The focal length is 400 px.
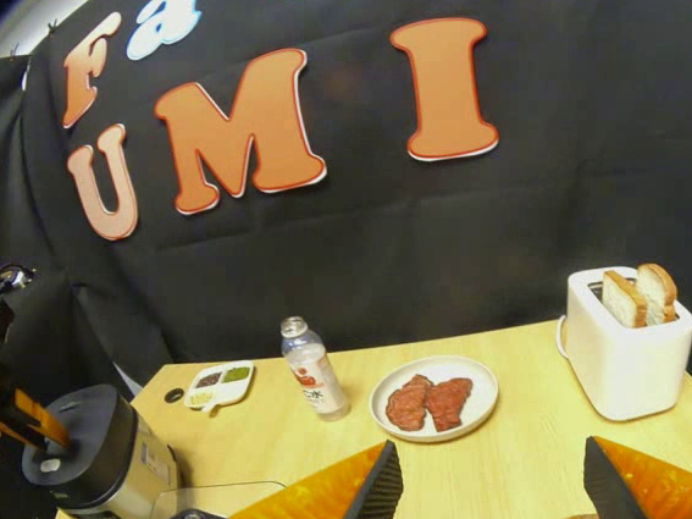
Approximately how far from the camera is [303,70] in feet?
2.330

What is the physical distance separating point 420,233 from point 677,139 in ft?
1.985

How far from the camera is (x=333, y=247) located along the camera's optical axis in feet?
2.727

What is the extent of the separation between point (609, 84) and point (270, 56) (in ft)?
2.261

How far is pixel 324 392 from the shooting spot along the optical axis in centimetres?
60.3

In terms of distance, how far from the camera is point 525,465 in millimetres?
388

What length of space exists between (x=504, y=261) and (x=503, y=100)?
1.223 feet

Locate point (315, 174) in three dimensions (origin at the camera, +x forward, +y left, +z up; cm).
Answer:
(77.6, 6.8, 19.0)

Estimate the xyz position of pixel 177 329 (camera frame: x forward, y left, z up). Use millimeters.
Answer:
(1056, 505, -211)

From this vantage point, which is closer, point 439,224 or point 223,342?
point 439,224

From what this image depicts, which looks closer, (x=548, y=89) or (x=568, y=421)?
(x=568, y=421)

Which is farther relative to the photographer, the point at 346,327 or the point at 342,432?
the point at 346,327

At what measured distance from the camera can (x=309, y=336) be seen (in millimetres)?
602

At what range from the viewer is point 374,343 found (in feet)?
2.948

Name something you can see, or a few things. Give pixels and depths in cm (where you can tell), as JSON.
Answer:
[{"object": "cooker", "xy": [97, 456]}, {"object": "white toaster", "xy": [627, 351], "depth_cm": 34.7}, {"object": "small bottle", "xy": [314, 368], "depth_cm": 59.0}, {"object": "wooden table", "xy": [529, 486], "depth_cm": 35.5}]

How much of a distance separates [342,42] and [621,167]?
2.091 feet

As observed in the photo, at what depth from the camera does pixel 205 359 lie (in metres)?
1.066

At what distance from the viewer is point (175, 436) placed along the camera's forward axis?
27.07 inches
